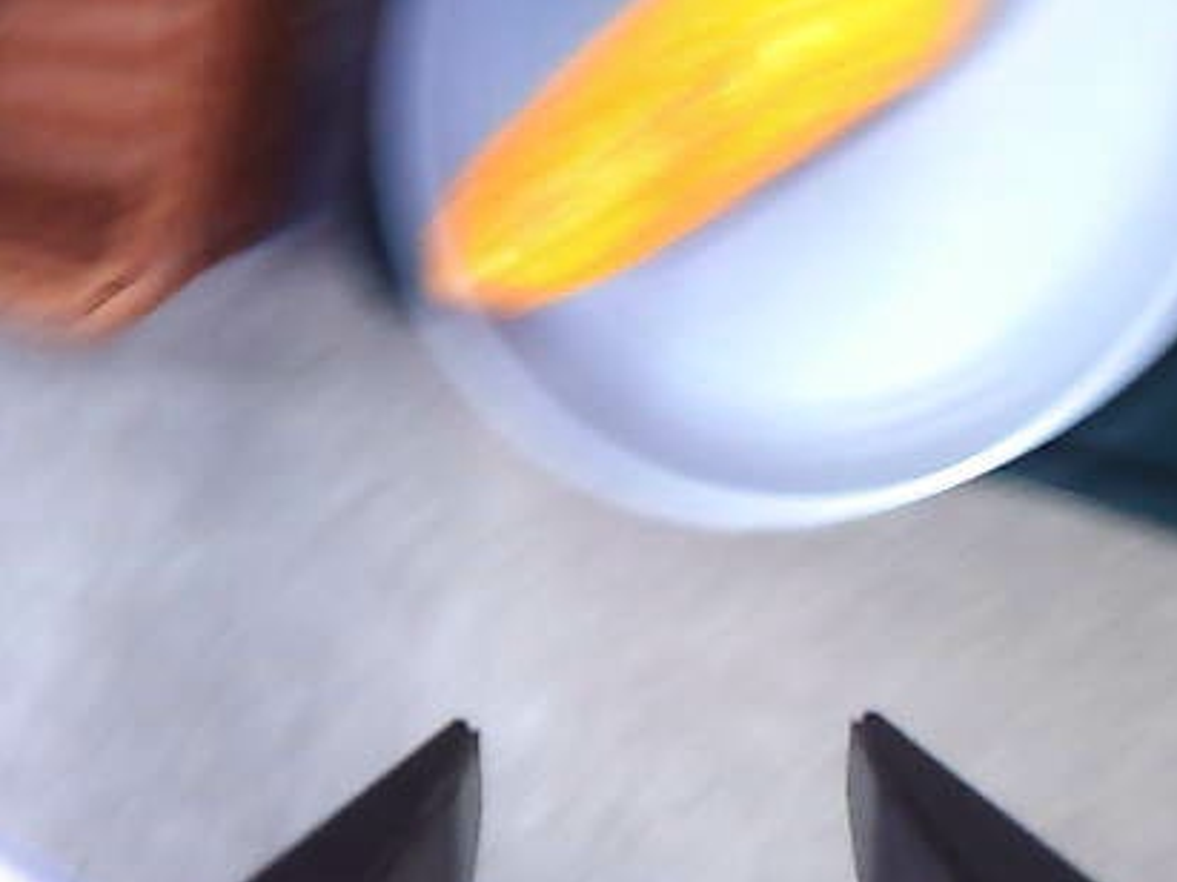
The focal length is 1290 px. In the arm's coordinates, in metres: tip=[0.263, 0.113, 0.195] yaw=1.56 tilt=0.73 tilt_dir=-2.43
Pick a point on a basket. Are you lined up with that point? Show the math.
Basket: pixel (41, 50)
Spot straight below the gripper: (1078, 700)
Gap right in the picture ≈ -0.312 m
Gap up in the picture ≈ 0.200 m
Picture right, in the arm's axes = (cos(yaw), sin(yaw)) = (cos(1.56), sin(1.56)) = (0.011, 1.000)
Picture up, in the arm's axes = (-sin(yaw), cos(yaw)) = (-1.000, 0.011)
Move = gap right · picture right + gap up · picture up = -0.312 · (0.011, 1.000) + 0.200 · (-1.000, 0.011) = (-0.203, -0.310) m
New position = tip + move = (0.263, 0.113) + (-0.203, -0.310) = (0.060, -0.197) m
Length of the move = √((-0.203)² + (-0.310)²) = 0.371 m
Lined up (within 0.02 m)? 0.371 ≥ 0.02, so no
